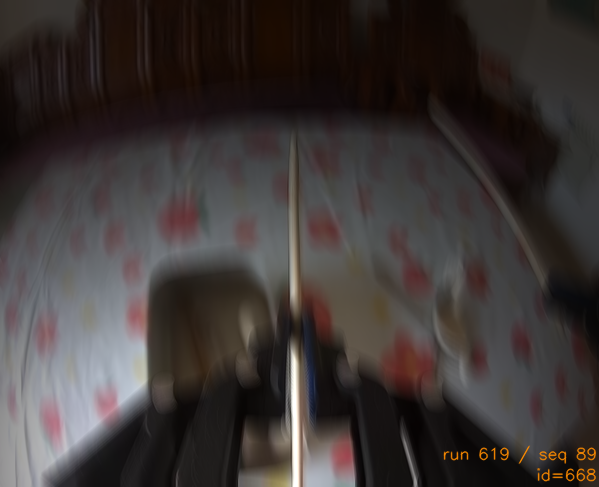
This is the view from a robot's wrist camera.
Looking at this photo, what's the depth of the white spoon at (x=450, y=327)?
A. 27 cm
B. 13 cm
A
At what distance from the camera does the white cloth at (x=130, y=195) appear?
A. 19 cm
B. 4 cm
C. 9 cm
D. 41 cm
D
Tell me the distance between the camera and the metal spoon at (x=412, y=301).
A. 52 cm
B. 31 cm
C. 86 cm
B
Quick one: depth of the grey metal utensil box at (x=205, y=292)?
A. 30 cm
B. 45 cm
A
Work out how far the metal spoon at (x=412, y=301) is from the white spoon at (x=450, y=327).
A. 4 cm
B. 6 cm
B
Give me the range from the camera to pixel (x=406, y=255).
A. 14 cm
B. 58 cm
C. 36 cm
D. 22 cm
C
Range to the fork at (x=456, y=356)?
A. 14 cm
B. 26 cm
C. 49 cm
B
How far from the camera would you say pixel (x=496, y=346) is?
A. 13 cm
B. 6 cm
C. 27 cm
C
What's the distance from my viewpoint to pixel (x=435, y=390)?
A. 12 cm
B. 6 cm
B
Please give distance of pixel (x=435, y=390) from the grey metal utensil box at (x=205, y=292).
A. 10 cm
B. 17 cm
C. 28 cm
C
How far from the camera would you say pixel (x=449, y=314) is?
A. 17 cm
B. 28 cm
B
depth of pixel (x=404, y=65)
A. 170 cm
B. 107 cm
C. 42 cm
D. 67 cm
B
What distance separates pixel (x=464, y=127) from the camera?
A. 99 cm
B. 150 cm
A
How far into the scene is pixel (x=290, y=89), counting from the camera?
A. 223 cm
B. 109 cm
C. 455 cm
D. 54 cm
B
